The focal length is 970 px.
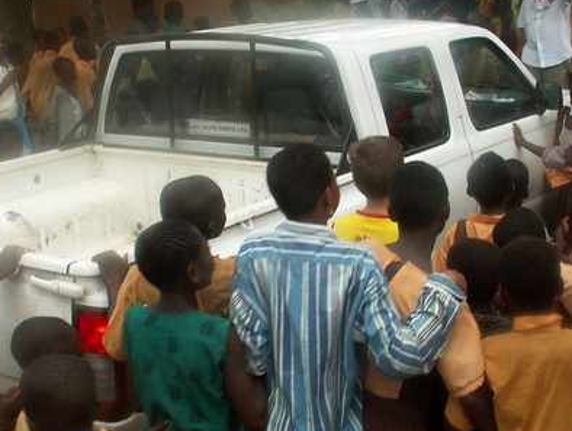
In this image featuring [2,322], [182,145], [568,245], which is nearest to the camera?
[2,322]

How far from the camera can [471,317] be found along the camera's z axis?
2.81m

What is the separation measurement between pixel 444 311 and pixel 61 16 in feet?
75.5

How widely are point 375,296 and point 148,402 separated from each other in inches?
30.8

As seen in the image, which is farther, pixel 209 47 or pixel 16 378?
pixel 209 47

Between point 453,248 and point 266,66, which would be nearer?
point 453,248

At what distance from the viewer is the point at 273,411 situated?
2.84m

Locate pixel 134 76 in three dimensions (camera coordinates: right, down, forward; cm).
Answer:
(-84, -77, 538)

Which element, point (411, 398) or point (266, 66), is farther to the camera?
point (266, 66)

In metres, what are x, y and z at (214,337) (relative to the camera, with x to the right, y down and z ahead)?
(-0.21, 0.36, 2.83)

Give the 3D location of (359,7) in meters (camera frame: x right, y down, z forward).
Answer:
(1.29, -3.65, 16.92)

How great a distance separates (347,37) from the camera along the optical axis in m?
4.87

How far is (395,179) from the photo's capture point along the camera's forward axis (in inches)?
124

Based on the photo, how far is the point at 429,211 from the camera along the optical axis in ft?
10.1

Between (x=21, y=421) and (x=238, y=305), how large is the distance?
0.82 metres

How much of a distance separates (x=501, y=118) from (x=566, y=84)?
16.4ft

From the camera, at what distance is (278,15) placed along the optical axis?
27.2 meters

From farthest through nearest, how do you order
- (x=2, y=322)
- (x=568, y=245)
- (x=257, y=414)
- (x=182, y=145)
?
(x=182, y=145) > (x=568, y=245) > (x=2, y=322) > (x=257, y=414)

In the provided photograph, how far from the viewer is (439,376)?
2975 mm

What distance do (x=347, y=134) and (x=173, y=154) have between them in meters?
1.00

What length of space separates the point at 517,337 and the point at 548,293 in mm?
153

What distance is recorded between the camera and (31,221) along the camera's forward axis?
183 inches

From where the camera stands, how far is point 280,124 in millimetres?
4870
